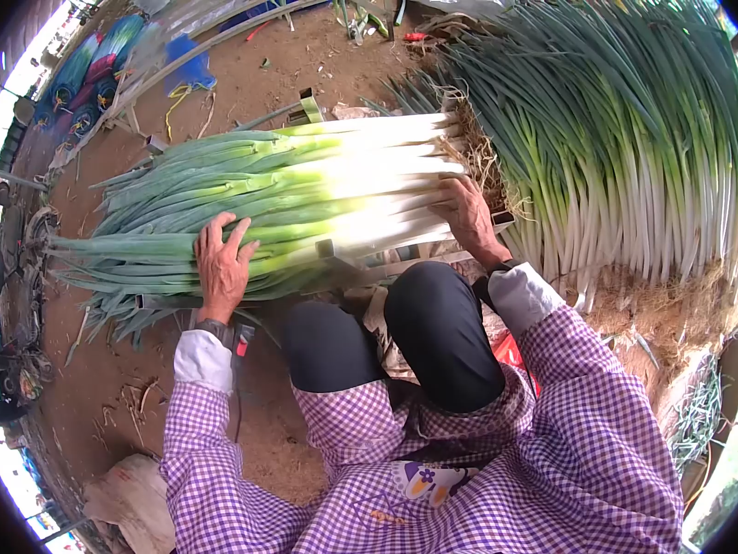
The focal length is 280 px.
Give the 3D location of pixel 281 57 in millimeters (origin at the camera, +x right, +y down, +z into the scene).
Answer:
(-400, -982, 948)

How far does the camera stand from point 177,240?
38.7cm

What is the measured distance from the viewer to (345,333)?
0.332 m

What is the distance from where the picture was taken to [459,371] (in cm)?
31.5

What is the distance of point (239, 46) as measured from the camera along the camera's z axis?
96.8cm

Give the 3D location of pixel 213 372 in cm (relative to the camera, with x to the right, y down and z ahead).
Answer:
(-20.7, 12.8, 32.3)

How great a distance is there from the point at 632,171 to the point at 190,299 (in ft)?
3.408

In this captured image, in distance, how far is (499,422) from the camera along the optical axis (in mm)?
331

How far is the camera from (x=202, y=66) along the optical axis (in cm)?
87.1

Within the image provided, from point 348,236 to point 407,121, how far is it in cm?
25.8

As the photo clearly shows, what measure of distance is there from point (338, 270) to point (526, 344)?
40.5cm

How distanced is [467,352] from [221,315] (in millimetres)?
340

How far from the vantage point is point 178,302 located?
49.0cm

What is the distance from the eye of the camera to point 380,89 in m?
0.867

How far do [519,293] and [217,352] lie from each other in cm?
40.6

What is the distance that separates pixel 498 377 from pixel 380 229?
0.291 m

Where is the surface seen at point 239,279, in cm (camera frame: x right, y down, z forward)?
(-19.5, 0.5, 39.5)

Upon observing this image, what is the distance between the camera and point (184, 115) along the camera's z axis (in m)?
0.959
